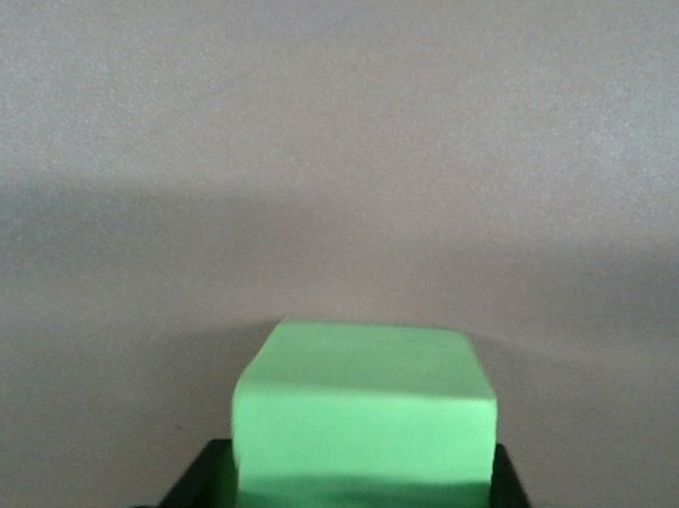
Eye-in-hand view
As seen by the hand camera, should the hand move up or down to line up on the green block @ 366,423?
Up.

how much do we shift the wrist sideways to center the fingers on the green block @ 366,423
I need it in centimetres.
Right by 0.5 centimetres.

